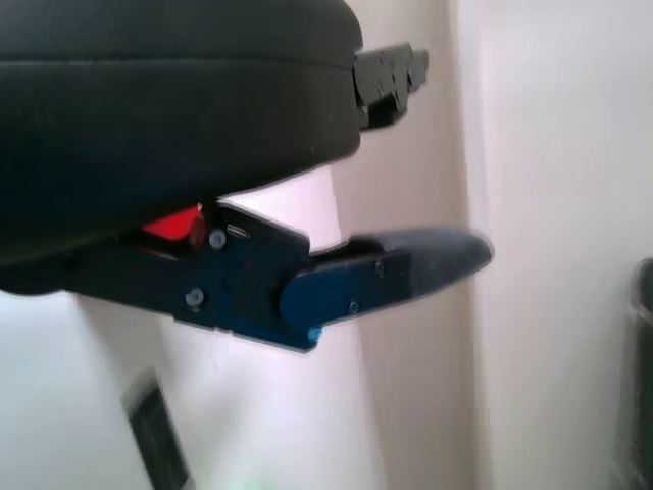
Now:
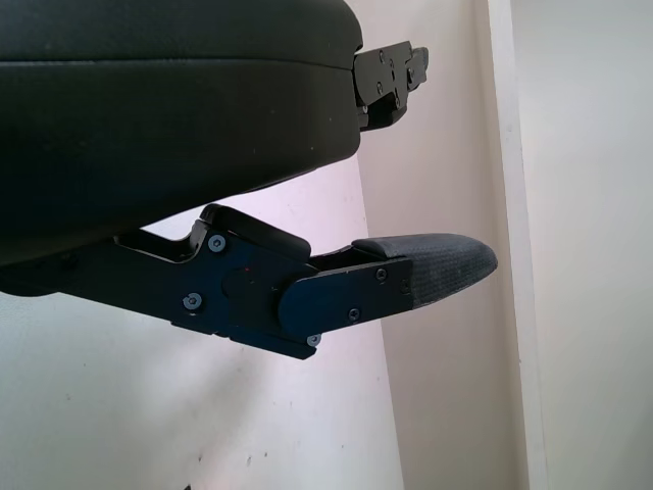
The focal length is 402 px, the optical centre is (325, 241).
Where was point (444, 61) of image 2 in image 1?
[392, 17]
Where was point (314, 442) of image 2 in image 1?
[294, 383]
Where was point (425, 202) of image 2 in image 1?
[386, 157]
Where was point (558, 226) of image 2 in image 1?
[512, 169]
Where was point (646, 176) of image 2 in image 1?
[587, 114]
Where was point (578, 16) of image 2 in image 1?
out of view
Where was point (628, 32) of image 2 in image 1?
out of view
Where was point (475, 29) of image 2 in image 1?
out of view
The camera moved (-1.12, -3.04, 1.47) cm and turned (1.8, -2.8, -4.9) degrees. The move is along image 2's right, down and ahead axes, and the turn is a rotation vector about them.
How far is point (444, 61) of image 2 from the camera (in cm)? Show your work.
Match in image 1: (392, 17)
Lens distortion: small
Without the rotation = (392, 17) rotated by (-1.8, 2.8, 4.9) degrees = (429, 38)
Shift in y = 38 − 61 = -23 px
Pixels from centre = 38 − 241 = -203 px
Depth = (focal length × move down − pixels from centre × move ahead) ÷ shift = (402 × (-3.04) − (-203) × 1.47) ÷ (-23) = (-1222.08 − (-298.41)) ÷ (-23) = -923.67 ÷ (-23) = 40.2 cm
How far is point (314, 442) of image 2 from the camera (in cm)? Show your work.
Match in image 1: (294, 383)
Lens distortion: small
Without the rotation = (294, 383) rotated by (-1.8, 2.8, 4.9) degrees = (301, 394)
Shift in y = 394 − 442 = -48 px
Pixels from centre = 394 − 241 = 153 px
Depth = (focal length × move down − pixels from centre × move ahead) ÷ shift = (402 × (-3.04) − 153 × 1.47) ÷ (-48) = (-1222.08 − 224.91) ÷ (-48) = -1446.99 ÷ (-48) = 30.1 cm
